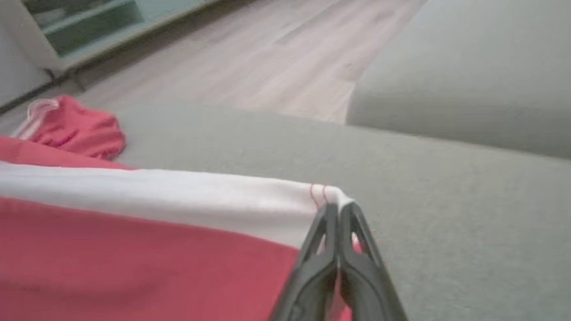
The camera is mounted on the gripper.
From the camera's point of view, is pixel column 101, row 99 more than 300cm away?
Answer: Nope.
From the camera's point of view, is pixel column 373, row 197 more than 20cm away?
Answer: Yep.
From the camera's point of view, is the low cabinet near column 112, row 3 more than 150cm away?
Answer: Yep.
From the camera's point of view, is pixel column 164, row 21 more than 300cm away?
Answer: Nope.
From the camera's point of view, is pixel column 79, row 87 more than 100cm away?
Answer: Yep.
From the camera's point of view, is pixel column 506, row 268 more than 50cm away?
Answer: Nope.
